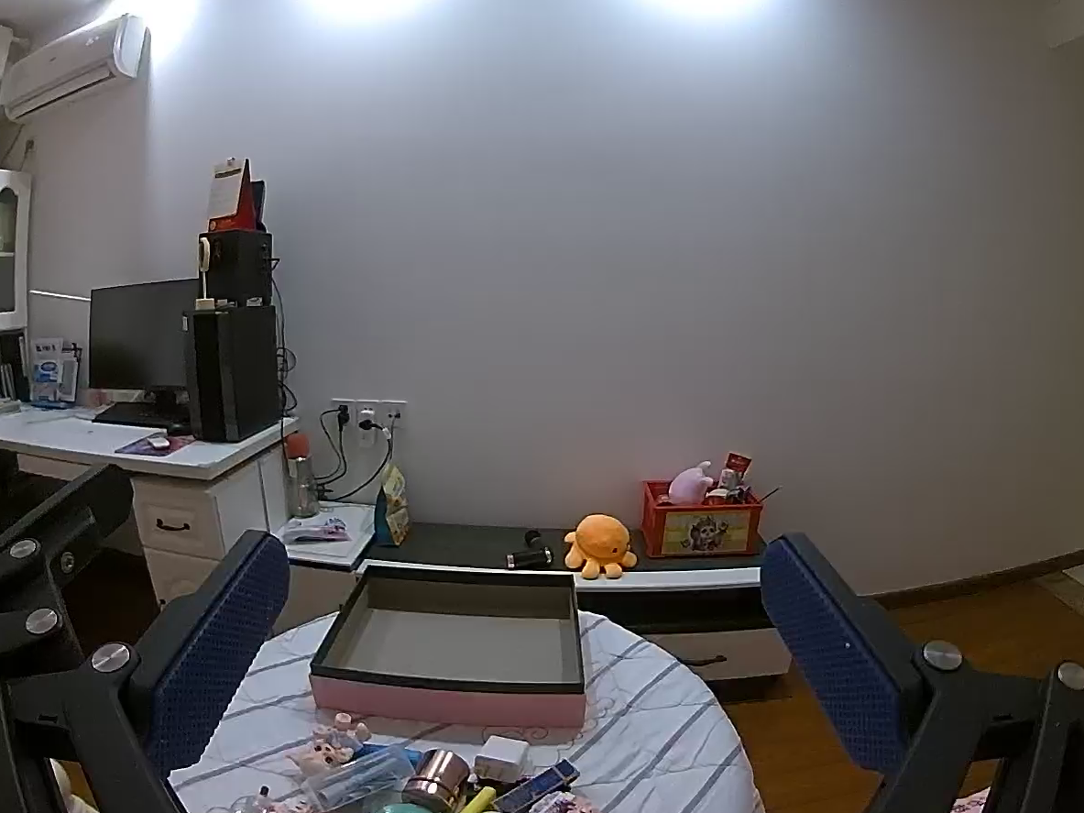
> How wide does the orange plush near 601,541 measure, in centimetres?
Approx. 15.8 centimetres
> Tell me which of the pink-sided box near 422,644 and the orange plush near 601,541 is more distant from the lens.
The orange plush
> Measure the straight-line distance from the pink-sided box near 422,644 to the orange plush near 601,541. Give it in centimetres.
Approx. 86.3 centimetres
